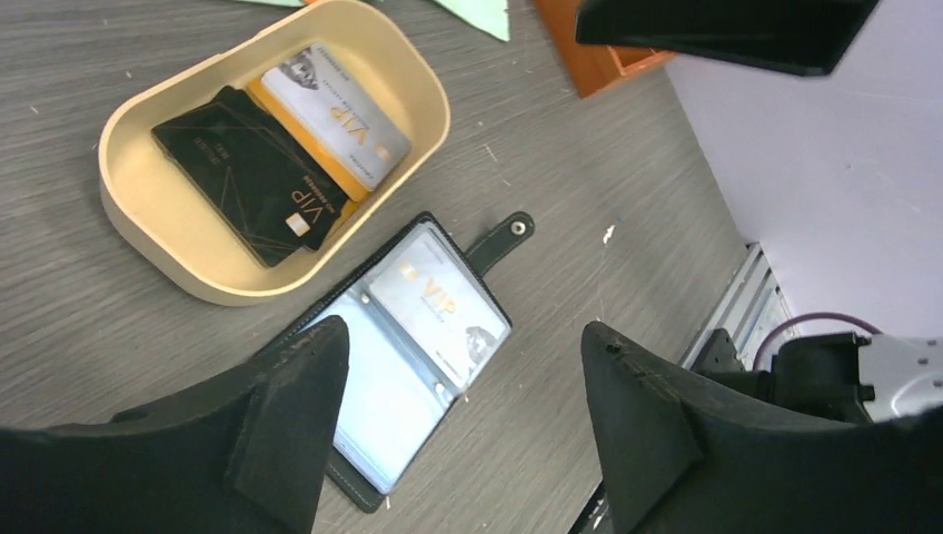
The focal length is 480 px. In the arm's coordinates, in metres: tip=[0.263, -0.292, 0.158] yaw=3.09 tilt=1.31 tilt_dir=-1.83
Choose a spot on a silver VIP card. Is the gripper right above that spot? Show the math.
Silver VIP card: pixel (427, 289)
Going straight down, the gripper lands at: (306, 378)
Error right in the picture ≈ 0.061 m
Error up in the picture ≈ 0.056 m
Picture right, in the arm's axes = (cos(yaw), sin(yaw)) = (cos(3.09), sin(3.09)) = (-0.999, 0.052)
Picture up, in the arm's axes = (-sin(yaw), cos(yaw)) = (-0.052, -0.999)
Move = error right × picture right + error up × picture up = 0.061 × (-0.999, 0.052) + 0.056 × (-0.052, -0.999) = (-0.064, -0.053) m
Target = tip + move = (0.263, -0.292) + (-0.064, -0.053) = (0.199, -0.345) m
Length of the move = √((-0.064)² + (-0.053)²) = 0.083 m
Lined up (within 0.02 m)? 0.083 ≥ 0.02, so no
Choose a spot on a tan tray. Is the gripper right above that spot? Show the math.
Tan tray: pixel (161, 216)
Going straight down, the gripper lands at: (306, 378)
Error right in the picture ≈ -0.081 m
Error up in the picture ≈ 0.066 m
Picture right, in the arm's axes = (cos(yaw), sin(yaw)) = (cos(3.09), sin(3.09)) = (-0.999, 0.052)
Picture up, in the arm's axes = (-sin(yaw), cos(yaw)) = (-0.052, -0.999)
Move = error right × picture right + error up × picture up = -0.081 × (-0.999, 0.052) + 0.066 × (-0.052, -0.999) = (0.077, -0.070) m
Target = tip + move = (0.263, -0.292) + (0.077, -0.070) = (0.340, -0.362) m
Length of the move = √(0.077² + (-0.070)²) = 0.104 m
Lined up (within 0.02 m)? 0.104 ≥ 0.02, so no
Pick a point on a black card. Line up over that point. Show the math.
Black card: pixel (247, 164)
Going straight down, the gripper lands at: (306, 378)
Error right in the picture ≈ -0.050 m
Error up in the picture ≈ 0.103 m
Picture right, in the arm's axes = (cos(yaw), sin(yaw)) = (cos(3.09), sin(3.09)) = (-0.999, 0.052)
Picture up, in the arm's axes = (-sin(yaw), cos(yaw)) = (-0.052, -0.999)
Move = error right × picture right + error up × picture up = -0.050 × (-0.999, 0.052) + 0.103 × (-0.052, -0.999) = (0.045, -0.105) m
Target = tip + move = (0.263, -0.292) + (0.045, -0.105) = (0.308, -0.397) m
Length of the move = √(0.045² + (-0.105)²) = 0.114 m
Lined up to begin with (within 0.02 m)? 0.114 ≥ 0.02, so no
